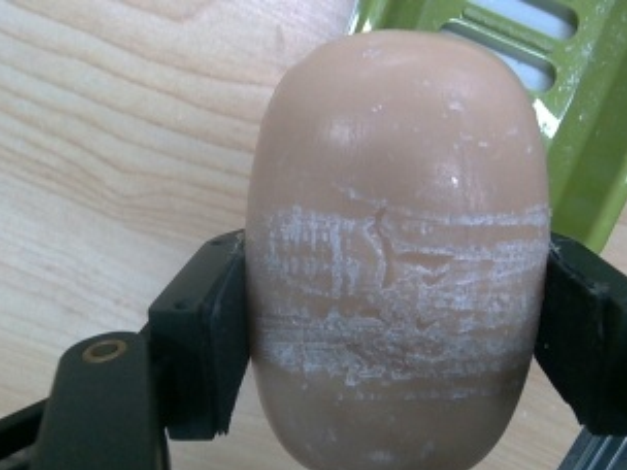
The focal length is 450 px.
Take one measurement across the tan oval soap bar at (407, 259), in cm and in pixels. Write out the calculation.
Actual size ≈ 5.3 cm
Edges: (248, 259), (545, 259)
Size in pixels = 545 − 248 = 297 px
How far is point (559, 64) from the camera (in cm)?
15.0
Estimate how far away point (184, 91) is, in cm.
15.2
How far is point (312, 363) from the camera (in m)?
0.076
